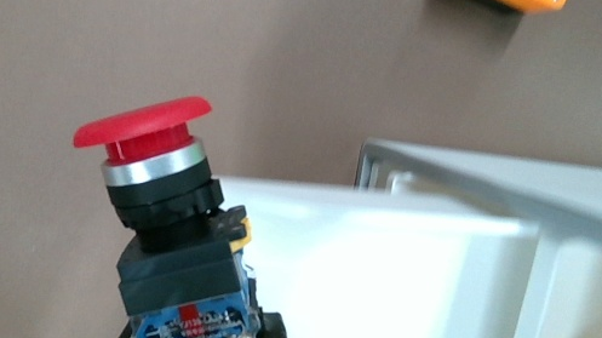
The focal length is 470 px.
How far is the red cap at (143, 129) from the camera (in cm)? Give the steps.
Physical size ≈ 1.2 cm
Edge pixels: (138, 109), (150, 155)
Apparent size = √((150 - 138)² + (155 - 109)²) = 48 px
Depth = focal length · physical size / apparent size = 470 · 1.2 / 48 = 11.8 cm
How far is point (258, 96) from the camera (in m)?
0.39
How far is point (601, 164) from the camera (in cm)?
42.3
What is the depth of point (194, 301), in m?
0.13
